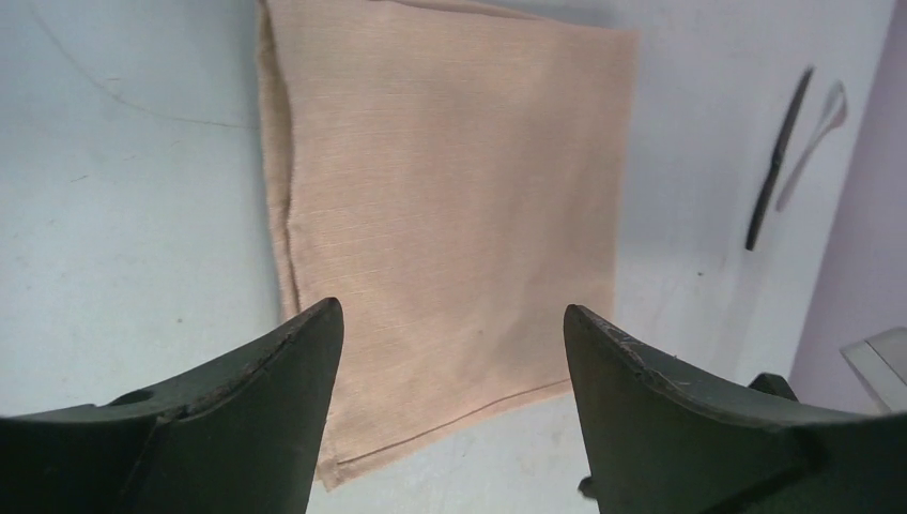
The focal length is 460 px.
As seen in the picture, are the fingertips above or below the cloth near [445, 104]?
below
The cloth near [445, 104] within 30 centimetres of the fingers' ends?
yes
